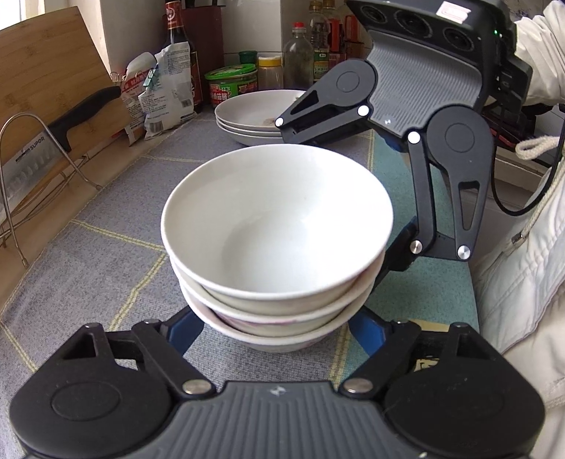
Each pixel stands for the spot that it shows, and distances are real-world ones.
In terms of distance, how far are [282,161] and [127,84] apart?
16.25 inches

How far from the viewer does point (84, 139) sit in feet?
0.903

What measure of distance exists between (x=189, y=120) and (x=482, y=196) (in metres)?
0.474

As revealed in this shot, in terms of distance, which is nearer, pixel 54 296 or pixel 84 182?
pixel 54 296

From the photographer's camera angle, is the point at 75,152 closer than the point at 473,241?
No

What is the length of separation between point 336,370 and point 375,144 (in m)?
0.321

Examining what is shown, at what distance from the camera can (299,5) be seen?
48.8 cm

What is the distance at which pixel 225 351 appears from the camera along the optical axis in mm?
156

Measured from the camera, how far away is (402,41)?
126 millimetres

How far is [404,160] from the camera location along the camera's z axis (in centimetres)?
33.5

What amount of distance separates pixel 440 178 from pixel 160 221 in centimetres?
33.1

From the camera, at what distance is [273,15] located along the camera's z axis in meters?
0.455

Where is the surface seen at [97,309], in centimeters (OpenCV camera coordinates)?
(-14.5, 6.2, 17.3)

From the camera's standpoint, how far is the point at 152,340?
78 mm

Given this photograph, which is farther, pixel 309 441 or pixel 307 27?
pixel 307 27

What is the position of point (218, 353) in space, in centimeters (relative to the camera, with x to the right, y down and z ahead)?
(-4.0, 7.7, 15.5)

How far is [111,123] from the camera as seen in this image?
0.314 metres

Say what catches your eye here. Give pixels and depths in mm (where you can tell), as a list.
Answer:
- food bag (163, 93): 394 mm
- wooden cutting board (34, 101)
- cleaver (42, 152)
- wire rack (38, 171)
